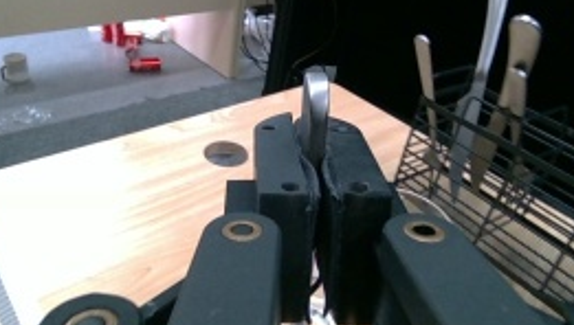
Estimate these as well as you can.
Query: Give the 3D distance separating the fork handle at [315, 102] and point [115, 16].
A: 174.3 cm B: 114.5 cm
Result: A
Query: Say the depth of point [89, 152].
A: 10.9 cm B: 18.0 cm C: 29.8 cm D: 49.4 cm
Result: D
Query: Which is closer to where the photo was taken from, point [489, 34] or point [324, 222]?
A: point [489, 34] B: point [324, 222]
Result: B
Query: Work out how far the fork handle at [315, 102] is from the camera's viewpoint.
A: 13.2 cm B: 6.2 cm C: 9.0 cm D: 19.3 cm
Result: C
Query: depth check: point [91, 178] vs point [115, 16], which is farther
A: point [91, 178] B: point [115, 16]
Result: B
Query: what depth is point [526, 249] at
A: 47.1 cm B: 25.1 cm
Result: A
